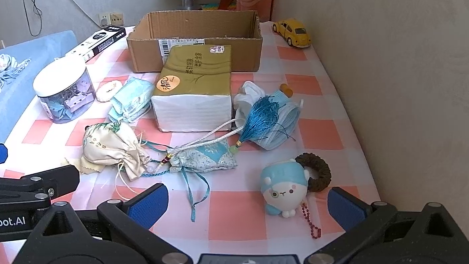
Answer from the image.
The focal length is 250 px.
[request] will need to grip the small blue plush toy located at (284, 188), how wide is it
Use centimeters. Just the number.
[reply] 4.5
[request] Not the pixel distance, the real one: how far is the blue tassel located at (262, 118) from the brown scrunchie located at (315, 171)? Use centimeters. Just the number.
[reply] 8.7
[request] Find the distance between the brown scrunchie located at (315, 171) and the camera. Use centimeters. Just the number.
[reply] 27.6
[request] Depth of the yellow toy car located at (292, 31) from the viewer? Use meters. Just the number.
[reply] 0.497
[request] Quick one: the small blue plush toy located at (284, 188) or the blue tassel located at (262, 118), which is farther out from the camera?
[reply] blue tassel
